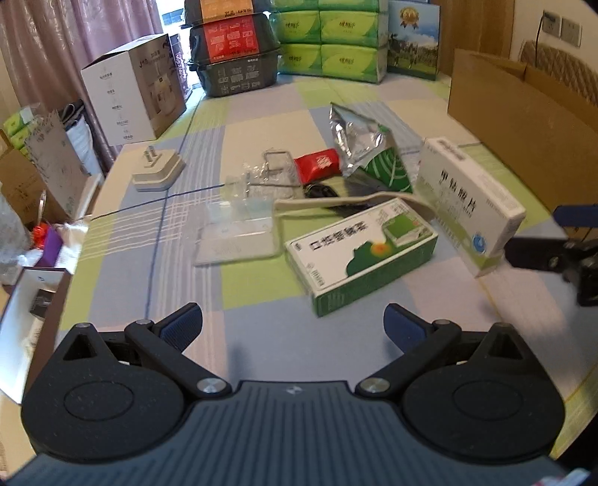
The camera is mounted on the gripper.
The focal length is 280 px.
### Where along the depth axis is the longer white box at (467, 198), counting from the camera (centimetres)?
20.1

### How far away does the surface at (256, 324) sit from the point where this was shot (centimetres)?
20.7

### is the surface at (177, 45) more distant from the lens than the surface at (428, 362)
yes

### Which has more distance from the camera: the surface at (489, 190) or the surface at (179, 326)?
surface at (489, 190)

